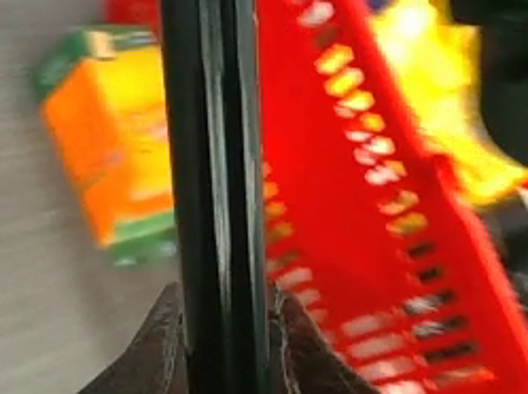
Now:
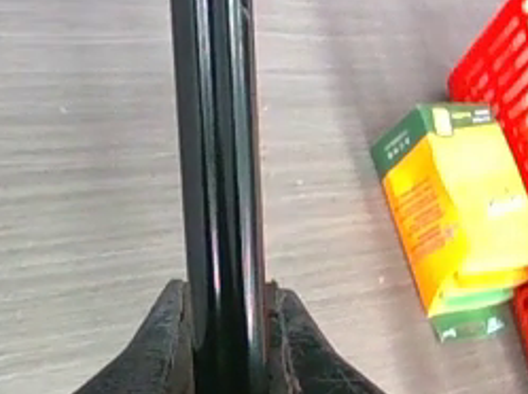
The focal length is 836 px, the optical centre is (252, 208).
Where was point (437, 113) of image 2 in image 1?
[96, 36]
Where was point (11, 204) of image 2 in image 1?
out of view
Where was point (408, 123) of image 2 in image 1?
[66, 47]
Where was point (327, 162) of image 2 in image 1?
out of view
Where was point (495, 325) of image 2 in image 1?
[168, 253]
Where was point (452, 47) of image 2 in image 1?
out of view
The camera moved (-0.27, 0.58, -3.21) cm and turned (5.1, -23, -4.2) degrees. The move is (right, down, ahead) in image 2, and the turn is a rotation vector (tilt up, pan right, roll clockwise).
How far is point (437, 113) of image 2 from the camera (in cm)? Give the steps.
Same point in image 1: (96, 36)
Lens distortion: small
With the camera's turn undone = (96, 36) rotated by (-5.1, 23, 4.2) degrees = (446, 114)
Shift in x = 446 - 437 = 9 px, too small to triangulate
Depth ≈ 59.8 cm
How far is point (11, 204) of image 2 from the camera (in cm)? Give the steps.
Same point in image 1: out of view, so can't triangulate
Depth ≈ 50.6 cm
